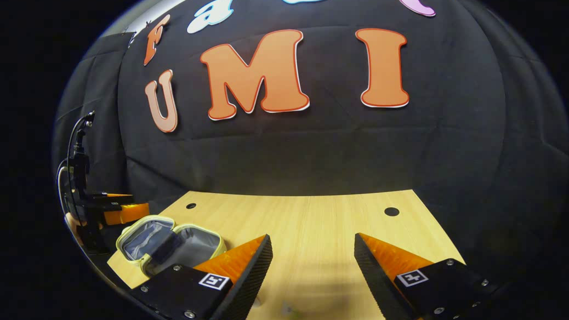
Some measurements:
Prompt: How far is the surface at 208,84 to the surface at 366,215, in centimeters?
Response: Approximately 73.0 cm.

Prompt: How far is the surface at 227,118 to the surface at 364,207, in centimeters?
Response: Approximately 58.5 cm.

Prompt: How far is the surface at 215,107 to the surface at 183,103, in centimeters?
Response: Approximately 16.4 cm.

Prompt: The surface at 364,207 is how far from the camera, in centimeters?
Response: Approximately 53.7 cm.

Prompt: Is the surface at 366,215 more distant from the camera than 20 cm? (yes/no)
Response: yes

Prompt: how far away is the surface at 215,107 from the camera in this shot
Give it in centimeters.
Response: That's 55.6 cm.

